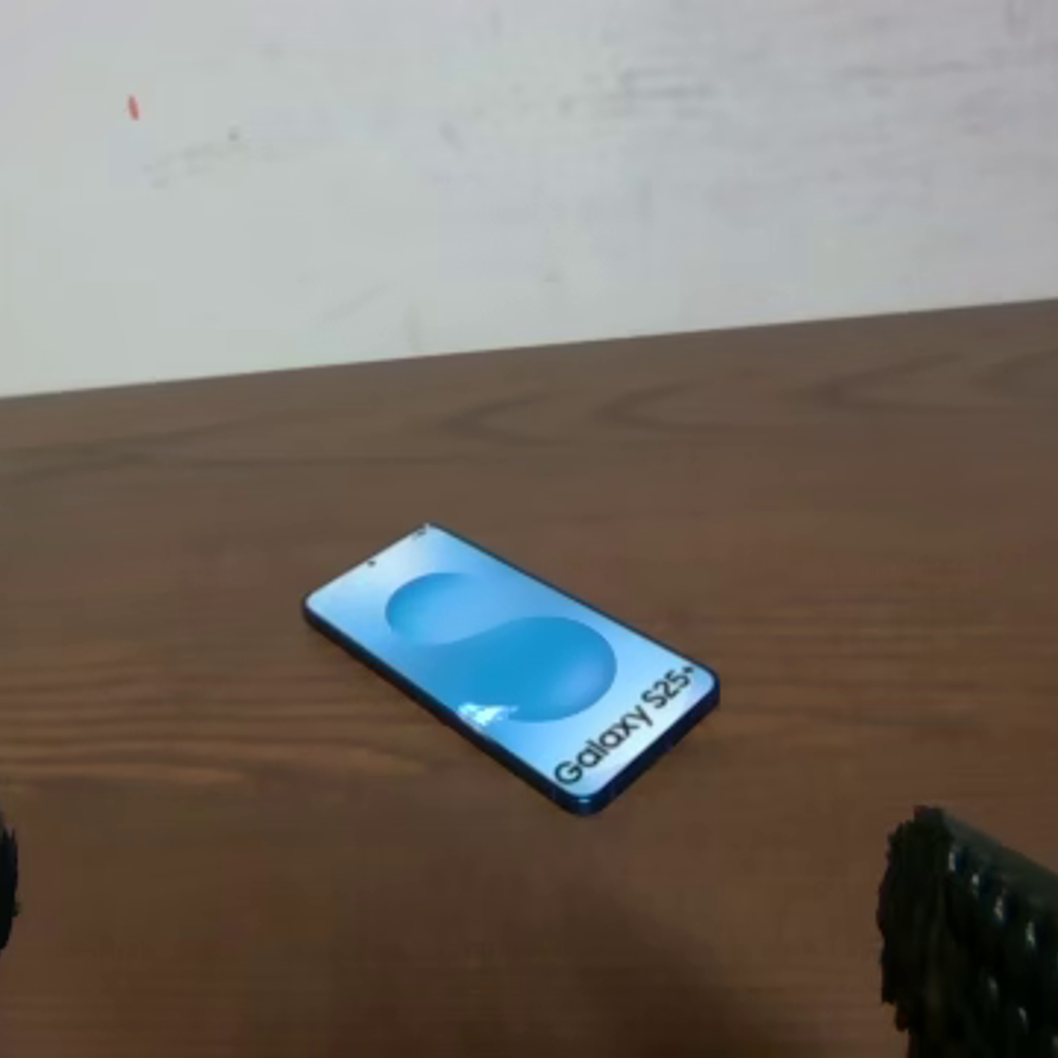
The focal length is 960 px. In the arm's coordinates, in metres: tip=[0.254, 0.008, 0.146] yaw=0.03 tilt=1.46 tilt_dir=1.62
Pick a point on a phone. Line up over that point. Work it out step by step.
Phone: pixel (559, 689)
Where the gripper would land: below the picture
Gap right in the picture ≈ 0.023 m
Gap up in the picture ≈ 0.189 m
Picture right, in the arm's axes = (cos(yaw), sin(yaw)) = (cos(0.03), sin(0.03)) = (1.000, 0.030)
Picture up, in the arm's axes = (-sin(yaw), cos(yaw)) = (-0.030, 1.000)
Move = gap right × picture right + gap up × picture up = 0.023 × (1.000, 0.030) + 0.189 × (-0.030, 1.000) = (0.017, 0.190) m
New position = tip + move = (0.254, 0.008) + (0.017, 0.190) = (0.271, 0.198) m
Distance to move = √(0.017² + 0.190²) = 0.191 m
Lined up to begin with (within 0.02 m)? 0.191 ≥ 0.02, so no
